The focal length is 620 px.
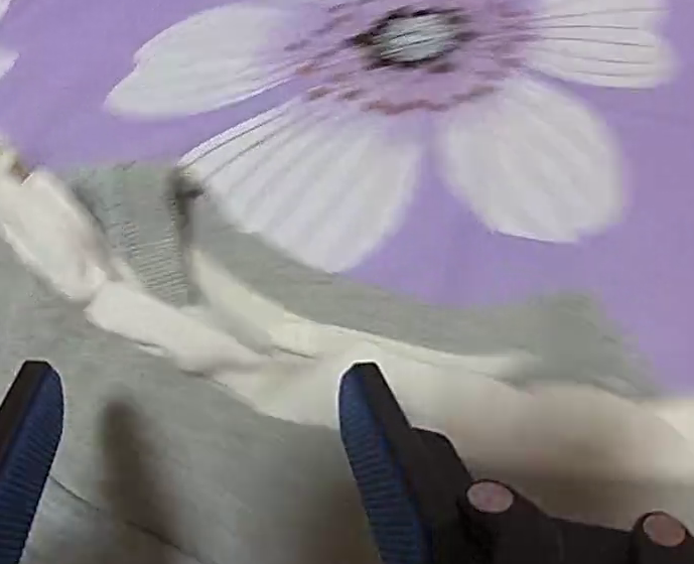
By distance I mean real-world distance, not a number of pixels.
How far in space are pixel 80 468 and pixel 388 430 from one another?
8.4cm

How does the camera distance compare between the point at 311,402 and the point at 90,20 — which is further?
the point at 90,20

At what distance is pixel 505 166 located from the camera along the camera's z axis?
0.21m

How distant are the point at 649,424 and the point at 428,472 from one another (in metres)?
0.07

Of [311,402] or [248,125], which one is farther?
[248,125]

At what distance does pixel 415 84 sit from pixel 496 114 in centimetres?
3.4

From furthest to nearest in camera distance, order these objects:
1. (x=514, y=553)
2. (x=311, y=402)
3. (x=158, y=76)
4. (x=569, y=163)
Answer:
(x=158, y=76) → (x=569, y=163) → (x=311, y=402) → (x=514, y=553)

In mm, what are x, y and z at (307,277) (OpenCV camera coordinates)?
(-12, -1, 186)

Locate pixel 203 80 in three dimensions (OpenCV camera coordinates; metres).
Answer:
(-0.058, -0.084, 0.241)

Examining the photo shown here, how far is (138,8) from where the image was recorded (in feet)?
0.89

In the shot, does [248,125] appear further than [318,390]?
Yes

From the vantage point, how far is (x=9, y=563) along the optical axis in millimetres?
75

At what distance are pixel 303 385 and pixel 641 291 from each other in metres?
0.11

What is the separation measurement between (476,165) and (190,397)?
12.4 centimetres

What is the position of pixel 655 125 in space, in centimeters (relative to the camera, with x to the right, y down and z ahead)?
(12.2, -5.5, 21.2)

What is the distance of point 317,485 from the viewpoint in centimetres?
13.3

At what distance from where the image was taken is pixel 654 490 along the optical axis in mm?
125

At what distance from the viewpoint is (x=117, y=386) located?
0.478ft

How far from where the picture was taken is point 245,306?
17.4 centimetres

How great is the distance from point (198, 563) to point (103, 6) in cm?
26.9

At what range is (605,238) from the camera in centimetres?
18.8

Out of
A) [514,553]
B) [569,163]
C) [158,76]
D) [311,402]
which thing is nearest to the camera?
[514,553]

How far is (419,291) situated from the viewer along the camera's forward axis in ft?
0.60
